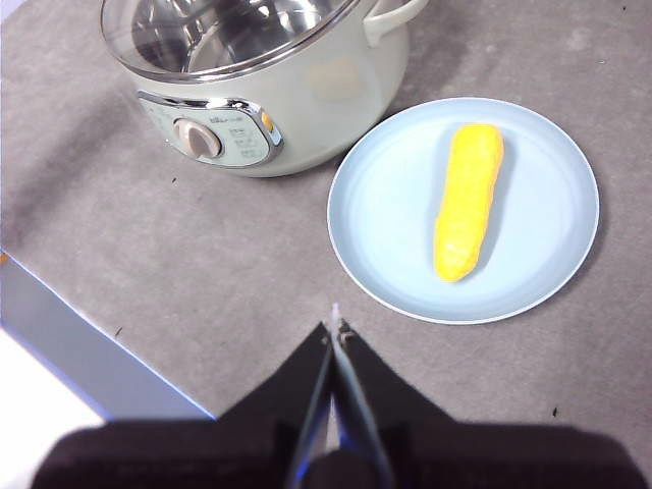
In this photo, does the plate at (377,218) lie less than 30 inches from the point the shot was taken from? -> yes
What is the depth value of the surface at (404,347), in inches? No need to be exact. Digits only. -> 13
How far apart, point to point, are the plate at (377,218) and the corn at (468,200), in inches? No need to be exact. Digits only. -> 3
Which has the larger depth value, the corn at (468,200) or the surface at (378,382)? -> corn at (468,200)
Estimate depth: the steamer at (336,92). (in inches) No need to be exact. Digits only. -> 14
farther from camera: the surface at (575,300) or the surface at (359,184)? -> surface at (359,184)
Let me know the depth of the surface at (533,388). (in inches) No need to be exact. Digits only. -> 12
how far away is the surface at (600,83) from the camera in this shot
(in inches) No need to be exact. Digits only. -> 16
